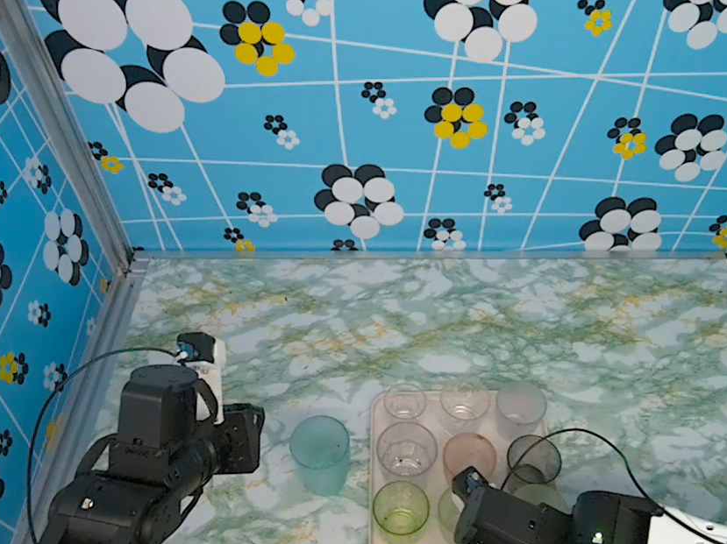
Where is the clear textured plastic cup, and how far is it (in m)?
(514, 402), 0.937 m
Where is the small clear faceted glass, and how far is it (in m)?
(463, 402), 0.881 m
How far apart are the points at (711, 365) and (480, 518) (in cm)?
68.8
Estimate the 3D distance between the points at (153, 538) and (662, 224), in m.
1.058
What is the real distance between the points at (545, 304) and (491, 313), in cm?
9.9
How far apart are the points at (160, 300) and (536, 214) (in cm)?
70.6
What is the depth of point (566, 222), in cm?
121.9
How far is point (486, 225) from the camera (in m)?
1.227
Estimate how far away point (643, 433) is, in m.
0.991
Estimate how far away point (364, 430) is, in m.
0.990
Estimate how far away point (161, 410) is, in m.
0.527
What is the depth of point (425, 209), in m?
1.201
